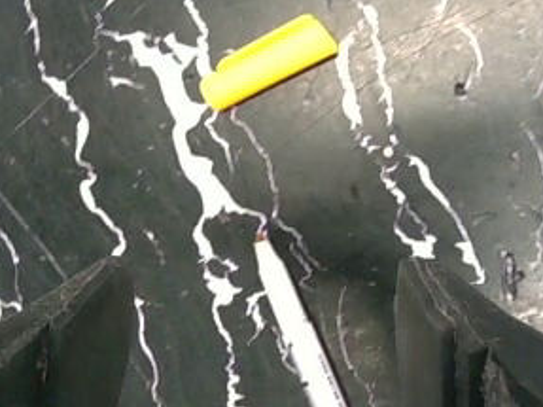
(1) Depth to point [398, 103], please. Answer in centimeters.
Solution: 22
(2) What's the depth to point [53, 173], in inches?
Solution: 10
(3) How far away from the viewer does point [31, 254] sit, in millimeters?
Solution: 251
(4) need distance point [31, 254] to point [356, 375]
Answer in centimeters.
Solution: 11
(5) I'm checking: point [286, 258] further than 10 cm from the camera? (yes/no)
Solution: Yes.
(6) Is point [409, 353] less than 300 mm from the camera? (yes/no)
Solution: Yes.
